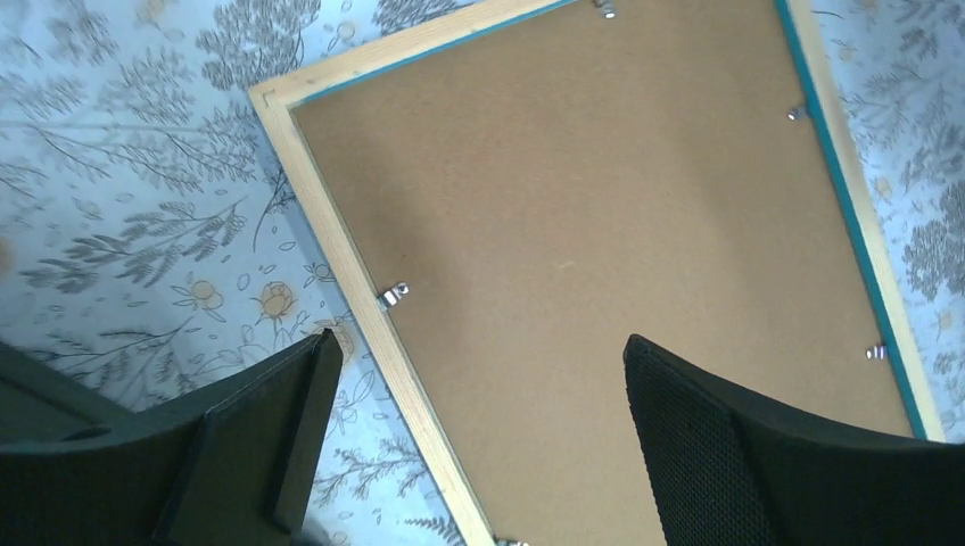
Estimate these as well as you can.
Q1. my fingertips and the metal clip located at (393, 295), less than 24 cm apart? Write 1 for yes and 0 for no.
A1. 1

